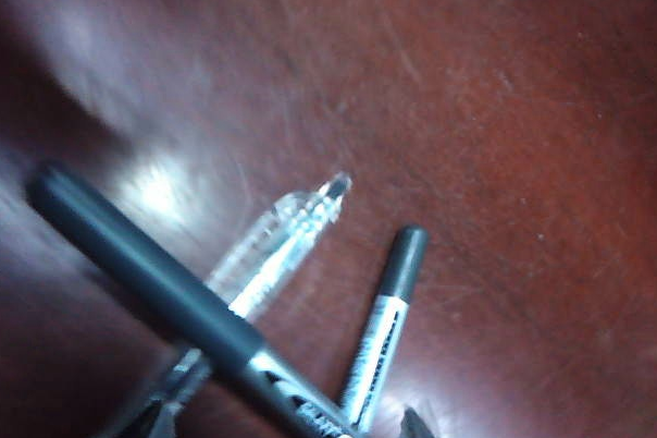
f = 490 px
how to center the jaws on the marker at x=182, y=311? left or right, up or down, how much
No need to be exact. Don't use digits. Two centimetres left, one centimetre up
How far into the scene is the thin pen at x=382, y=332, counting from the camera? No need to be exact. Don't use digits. Fourteen centimetres
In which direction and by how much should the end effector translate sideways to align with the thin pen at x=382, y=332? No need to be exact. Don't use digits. Two centimetres right
